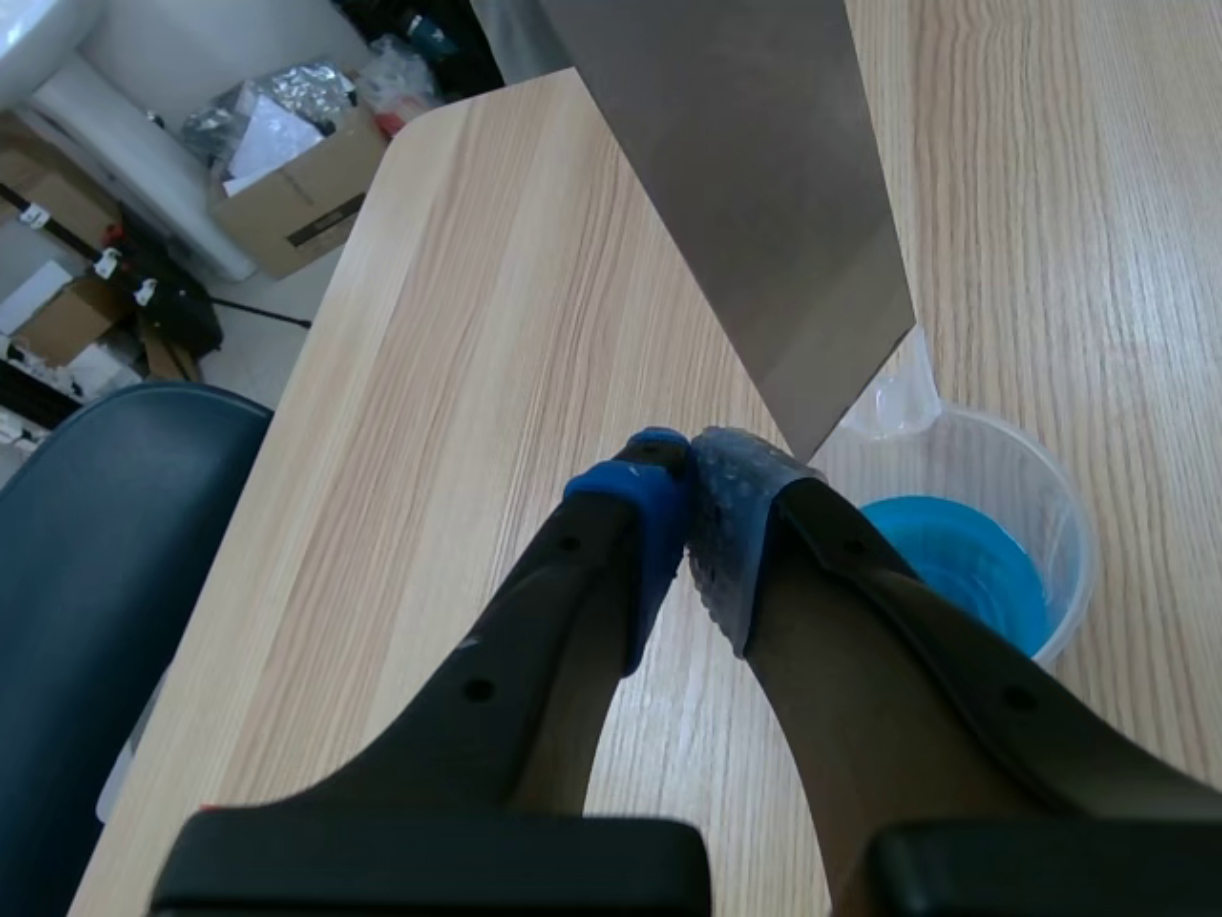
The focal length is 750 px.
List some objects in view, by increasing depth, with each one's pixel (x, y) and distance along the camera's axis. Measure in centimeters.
1. metal blade: [747, 127], 10.9 cm
2. clear plastic cup: [984, 512], 24.8 cm
3. dark blue chair: [111, 533], 46.5 cm
4. cardboard box: [83, 310], 175.8 cm
5. cardboard box: [41, 172], 181.9 cm
6. clear plastic bag: [400, 86], 188.1 cm
7. clear plastic bag: [316, 92], 189.5 cm
8. cardboard box: [308, 207], 190.1 cm

